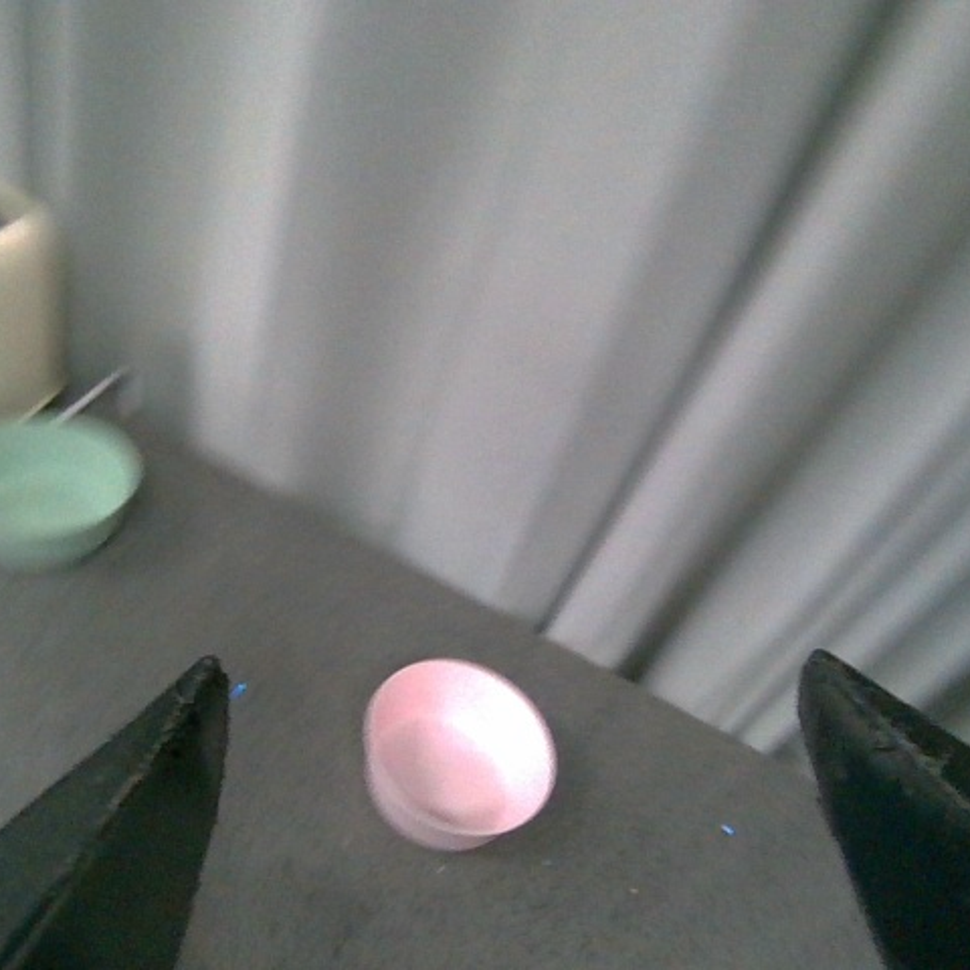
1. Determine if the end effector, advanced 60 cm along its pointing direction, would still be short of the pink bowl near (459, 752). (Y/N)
N
